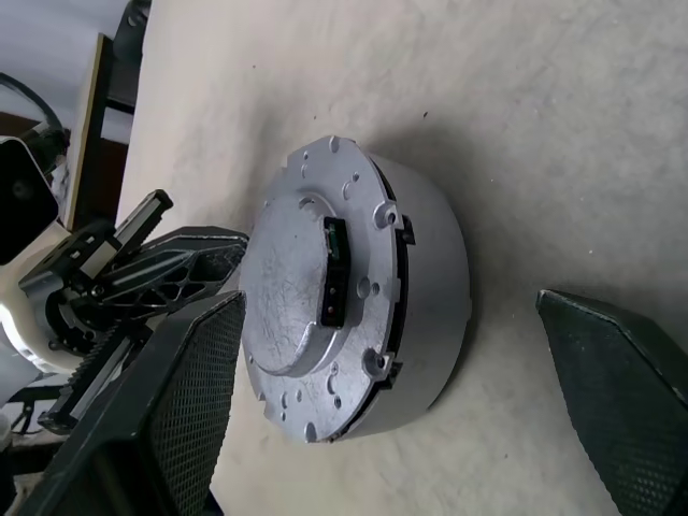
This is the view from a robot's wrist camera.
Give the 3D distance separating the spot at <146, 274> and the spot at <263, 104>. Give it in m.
~0.124 meters

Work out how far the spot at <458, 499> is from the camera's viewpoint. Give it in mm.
~114 millimeters

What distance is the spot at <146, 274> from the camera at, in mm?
~172 millimeters

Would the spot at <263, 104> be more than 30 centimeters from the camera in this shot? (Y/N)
N

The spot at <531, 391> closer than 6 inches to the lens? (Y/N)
Y

